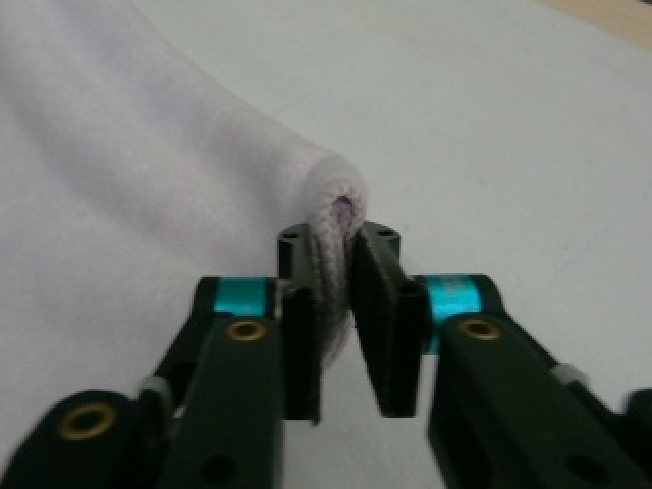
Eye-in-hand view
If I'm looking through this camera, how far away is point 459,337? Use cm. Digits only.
6.8

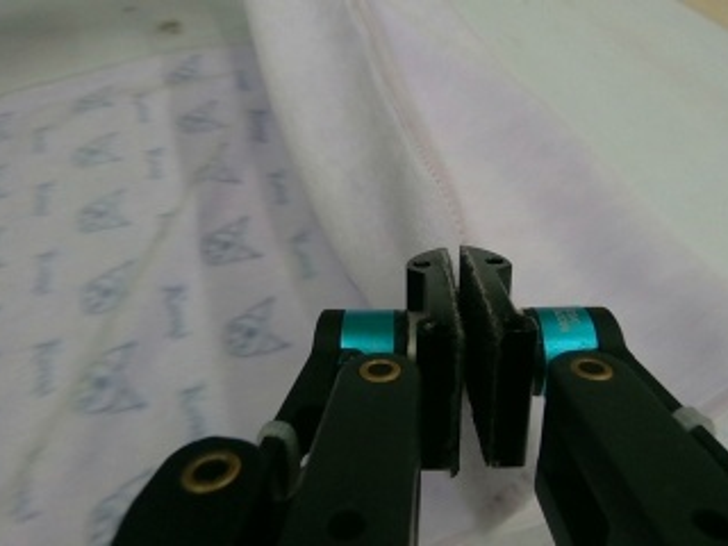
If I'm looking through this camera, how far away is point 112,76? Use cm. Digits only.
34.2

